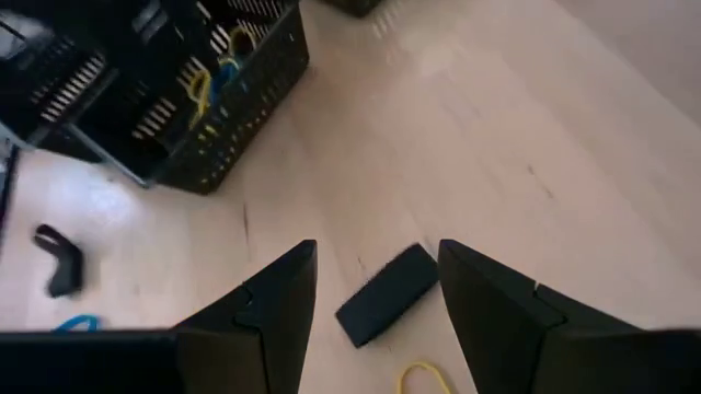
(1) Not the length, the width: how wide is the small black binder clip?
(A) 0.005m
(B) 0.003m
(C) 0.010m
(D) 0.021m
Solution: (D)
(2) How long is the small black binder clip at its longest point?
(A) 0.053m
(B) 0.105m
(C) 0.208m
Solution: (A)
